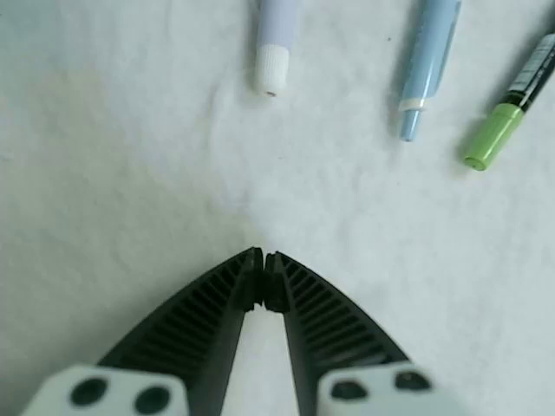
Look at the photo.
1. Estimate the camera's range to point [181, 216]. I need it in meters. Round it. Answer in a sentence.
In camera coordinates, point [181, 216] has a depth of 0.14 meters.
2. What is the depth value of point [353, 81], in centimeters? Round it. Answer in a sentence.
The distance from the camera to point [353, 81] is 16 centimeters.
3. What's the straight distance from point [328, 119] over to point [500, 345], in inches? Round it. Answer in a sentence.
The distance from point [328, 119] to point [500, 345] is 4 inches.
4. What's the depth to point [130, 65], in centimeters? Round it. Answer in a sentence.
Measured from the camera, point [130, 65] is 14 centimeters away.
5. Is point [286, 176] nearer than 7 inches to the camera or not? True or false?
True.
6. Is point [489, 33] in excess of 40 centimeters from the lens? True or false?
False.
